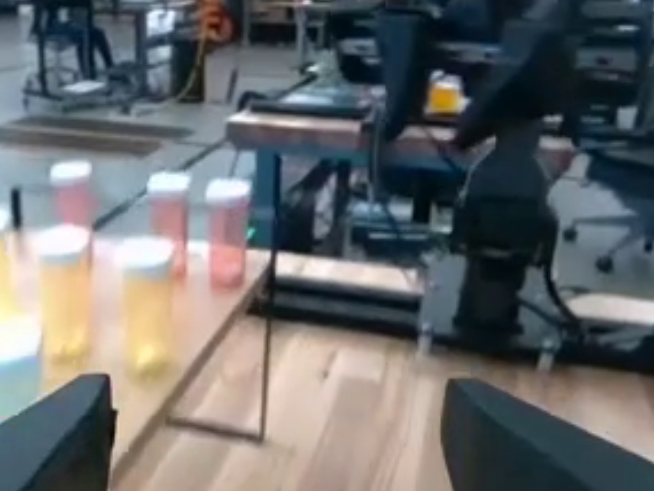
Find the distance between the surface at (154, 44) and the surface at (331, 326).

209.9 inches

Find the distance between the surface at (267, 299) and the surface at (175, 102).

205.7 inches

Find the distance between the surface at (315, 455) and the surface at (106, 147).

165.0 inches

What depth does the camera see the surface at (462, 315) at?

28.7 inches

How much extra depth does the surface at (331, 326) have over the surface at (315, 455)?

8.0 inches

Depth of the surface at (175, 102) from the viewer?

225.5 inches

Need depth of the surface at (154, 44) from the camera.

222.5 inches

